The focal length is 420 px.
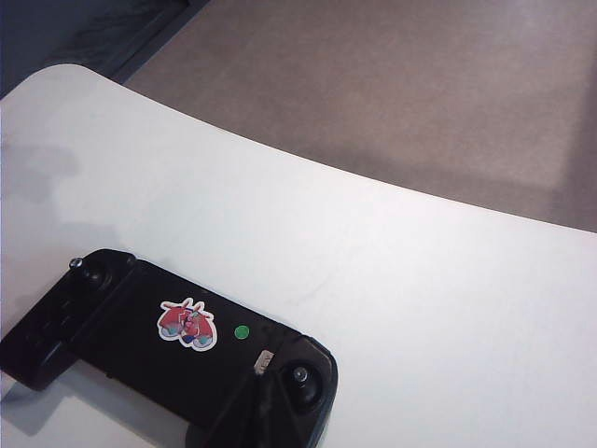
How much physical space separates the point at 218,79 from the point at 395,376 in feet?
4.961

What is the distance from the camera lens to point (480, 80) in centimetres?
150.7

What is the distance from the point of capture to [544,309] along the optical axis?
12.52 inches

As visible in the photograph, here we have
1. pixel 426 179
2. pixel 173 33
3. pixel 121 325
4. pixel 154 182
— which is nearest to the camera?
pixel 121 325

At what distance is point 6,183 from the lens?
1.343ft

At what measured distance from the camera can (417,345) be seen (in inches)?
12.14

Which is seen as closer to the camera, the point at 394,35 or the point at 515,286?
the point at 515,286

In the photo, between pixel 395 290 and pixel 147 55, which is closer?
pixel 395 290

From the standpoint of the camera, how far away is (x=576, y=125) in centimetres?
136.9

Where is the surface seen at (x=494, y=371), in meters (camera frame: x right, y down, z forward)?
(0.133, 0.103, 0.297)

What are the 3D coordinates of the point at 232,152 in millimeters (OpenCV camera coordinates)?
(-70, -69, 415)

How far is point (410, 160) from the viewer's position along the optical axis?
1.336 metres

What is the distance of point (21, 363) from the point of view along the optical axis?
0.273 metres

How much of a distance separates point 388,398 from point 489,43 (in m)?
1.670

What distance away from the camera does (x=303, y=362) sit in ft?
0.859

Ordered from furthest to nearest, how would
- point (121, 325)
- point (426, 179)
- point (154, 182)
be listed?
point (426, 179) > point (154, 182) > point (121, 325)

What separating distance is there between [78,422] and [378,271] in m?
0.239

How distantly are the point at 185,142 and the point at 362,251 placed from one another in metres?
0.210

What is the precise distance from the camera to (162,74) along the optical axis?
1.648 meters

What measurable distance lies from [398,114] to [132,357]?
4.365ft

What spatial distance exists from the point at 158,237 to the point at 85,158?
0.129 m

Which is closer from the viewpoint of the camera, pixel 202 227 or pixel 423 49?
pixel 202 227

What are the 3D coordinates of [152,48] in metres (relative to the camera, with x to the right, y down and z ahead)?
(-0.610, -0.703, 1.718)
